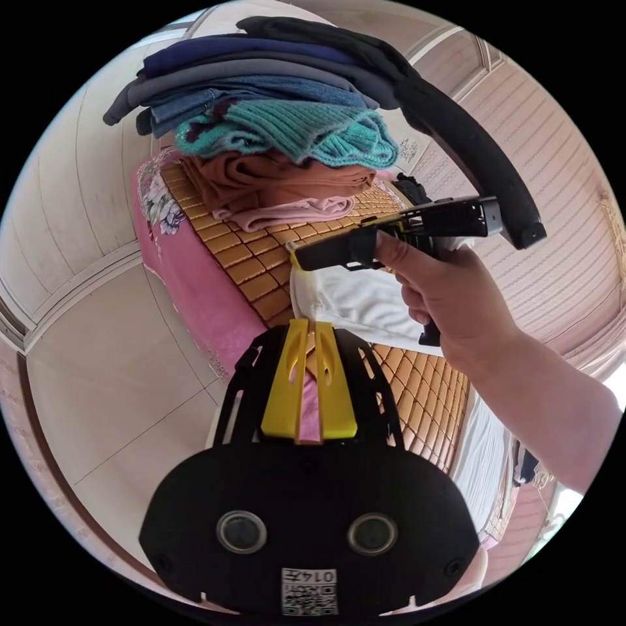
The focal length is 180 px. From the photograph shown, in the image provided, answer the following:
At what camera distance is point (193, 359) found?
0.59 m

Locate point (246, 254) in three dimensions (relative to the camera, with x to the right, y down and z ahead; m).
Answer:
(-0.081, -0.076, 0.199)

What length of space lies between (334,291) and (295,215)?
0.13m

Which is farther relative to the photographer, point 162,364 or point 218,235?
point 162,364

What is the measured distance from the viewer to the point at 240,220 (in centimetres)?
20.2

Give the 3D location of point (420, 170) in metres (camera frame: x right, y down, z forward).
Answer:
(1.021, -1.444, 1.245)

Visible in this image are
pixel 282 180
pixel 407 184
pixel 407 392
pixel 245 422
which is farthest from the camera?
pixel 407 184

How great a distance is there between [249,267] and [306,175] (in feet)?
0.42

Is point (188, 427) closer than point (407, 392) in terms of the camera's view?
No

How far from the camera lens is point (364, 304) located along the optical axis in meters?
0.24

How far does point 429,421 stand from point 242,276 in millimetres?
309

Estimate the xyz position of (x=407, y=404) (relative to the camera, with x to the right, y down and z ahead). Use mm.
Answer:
(119, 110, 204)

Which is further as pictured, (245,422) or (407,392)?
(407,392)

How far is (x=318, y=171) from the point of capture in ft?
0.59

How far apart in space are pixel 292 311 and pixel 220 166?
0.17 m

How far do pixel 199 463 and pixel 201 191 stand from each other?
26.2cm

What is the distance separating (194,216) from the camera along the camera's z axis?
0.19 m

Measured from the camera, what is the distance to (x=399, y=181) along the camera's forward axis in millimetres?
1009

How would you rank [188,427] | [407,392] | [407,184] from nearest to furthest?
1. [407,392]
2. [188,427]
3. [407,184]

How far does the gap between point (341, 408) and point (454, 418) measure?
321 mm

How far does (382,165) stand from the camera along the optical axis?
219 mm

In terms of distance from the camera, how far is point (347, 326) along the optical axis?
21.3 centimetres

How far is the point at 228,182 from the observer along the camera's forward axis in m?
0.14
